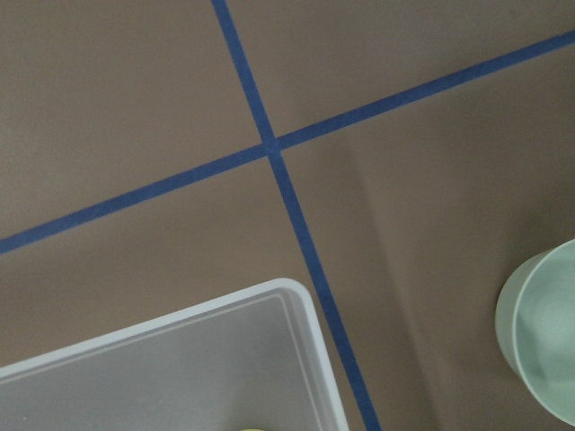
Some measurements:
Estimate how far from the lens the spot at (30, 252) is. The camera is 29.7 cm from the spot at (30, 252).
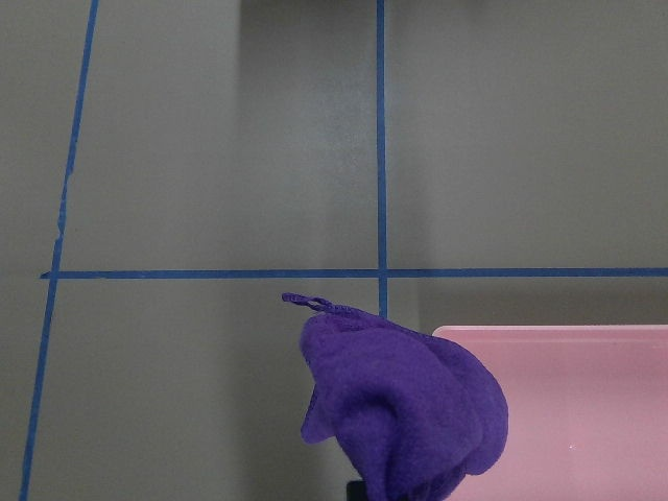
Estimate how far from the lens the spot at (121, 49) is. The camera is 66.3 cm from the spot at (121, 49).
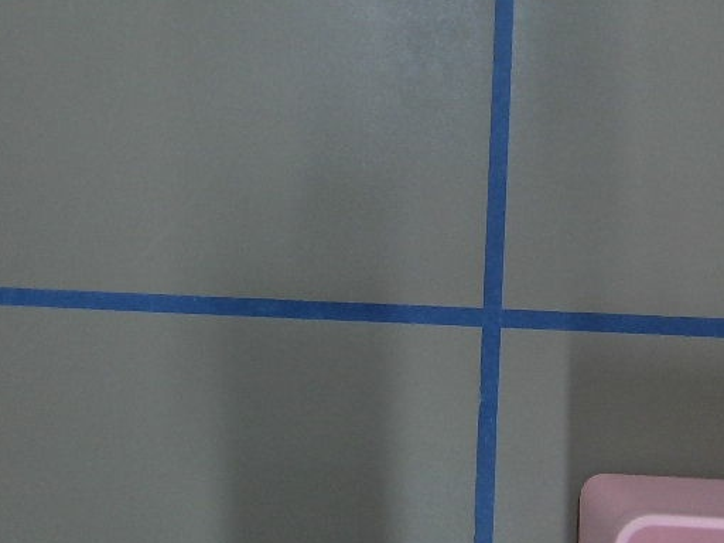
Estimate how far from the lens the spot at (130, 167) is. The camera is 37.5 cm from the spot at (130, 167).
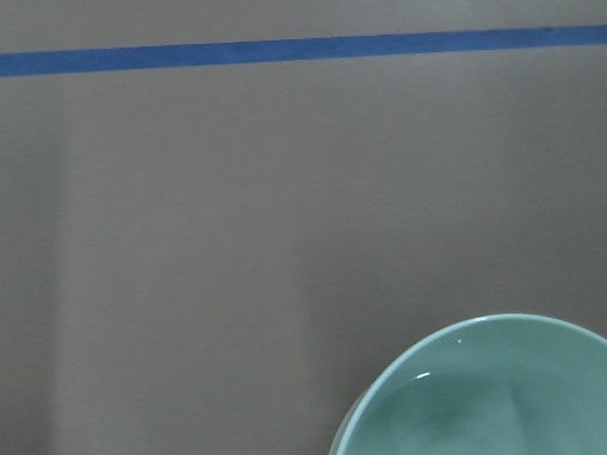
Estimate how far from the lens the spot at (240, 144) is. The camera is 22.0 cm from the spot at (240, 144).
